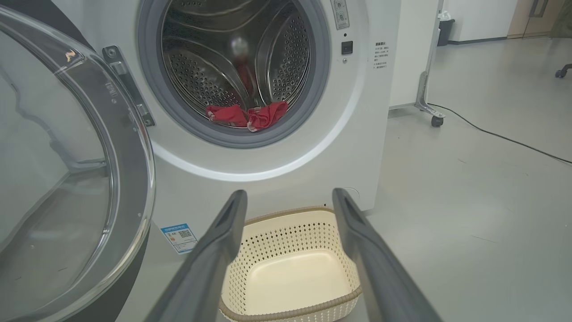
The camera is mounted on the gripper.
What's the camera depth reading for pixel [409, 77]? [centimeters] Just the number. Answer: 106.0
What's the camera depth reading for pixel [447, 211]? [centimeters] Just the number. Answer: 64.4
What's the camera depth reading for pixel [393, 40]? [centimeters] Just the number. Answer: 37.9
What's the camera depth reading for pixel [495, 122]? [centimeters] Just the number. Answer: 104.6
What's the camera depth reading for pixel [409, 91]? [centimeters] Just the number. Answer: 110.9
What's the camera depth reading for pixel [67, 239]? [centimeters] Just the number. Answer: 21.3
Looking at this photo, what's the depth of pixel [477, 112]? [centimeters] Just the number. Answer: 115.5
